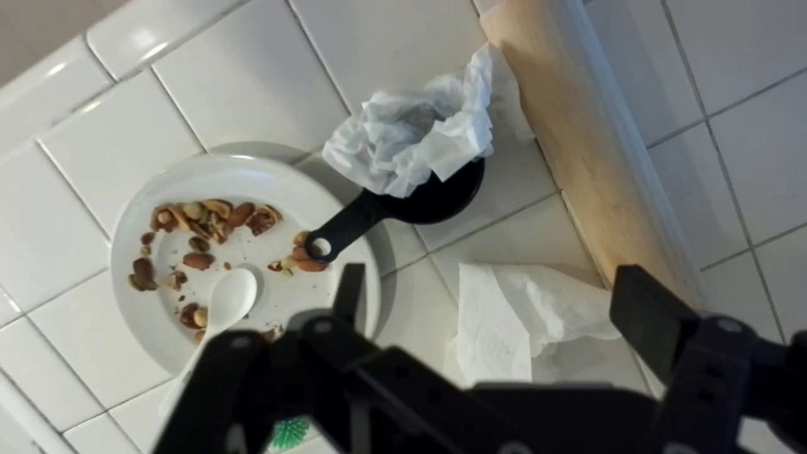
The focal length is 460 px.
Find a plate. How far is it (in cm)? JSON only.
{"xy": [234, 178], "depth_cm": 33.6}
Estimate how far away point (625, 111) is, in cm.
29.0
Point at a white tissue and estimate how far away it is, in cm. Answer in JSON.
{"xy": [396, 142], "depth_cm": 27.6}
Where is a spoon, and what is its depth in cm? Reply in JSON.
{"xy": [228, 308], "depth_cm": 37.1}
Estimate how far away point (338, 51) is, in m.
0.326
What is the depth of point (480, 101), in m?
0.265
